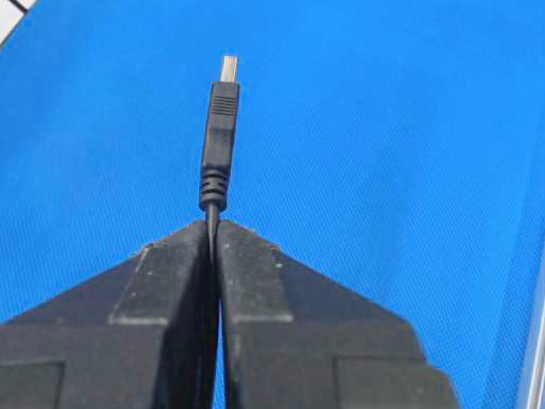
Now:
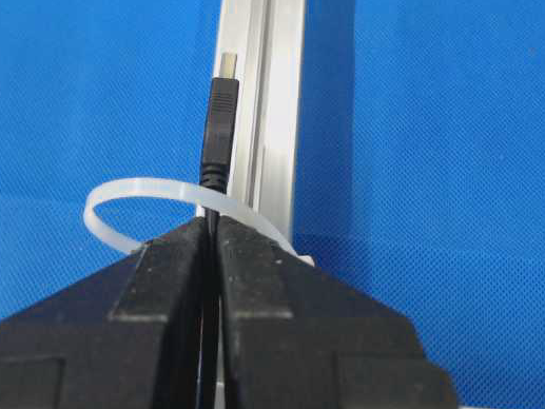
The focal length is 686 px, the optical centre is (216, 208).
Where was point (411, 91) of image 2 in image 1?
out of view
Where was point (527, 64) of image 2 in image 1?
out of view
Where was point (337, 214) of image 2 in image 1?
out of view
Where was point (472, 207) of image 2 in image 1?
out of view
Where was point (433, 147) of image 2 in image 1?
out of view
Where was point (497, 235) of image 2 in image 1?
out of view
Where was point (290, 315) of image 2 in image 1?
on the gripper
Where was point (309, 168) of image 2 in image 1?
out of view
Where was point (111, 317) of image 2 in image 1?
on the gripper
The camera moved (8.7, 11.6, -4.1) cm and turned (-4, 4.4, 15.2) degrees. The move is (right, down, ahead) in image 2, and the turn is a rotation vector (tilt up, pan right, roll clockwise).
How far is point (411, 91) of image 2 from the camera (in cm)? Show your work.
Same point in image 1: out of view, so can't triangulate
Estimated depth ~ 25.3 cm
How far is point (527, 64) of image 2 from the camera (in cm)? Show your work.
Same point in image 1: out of view, so can't triangulate
Estimated depth ~ 25.8 cm
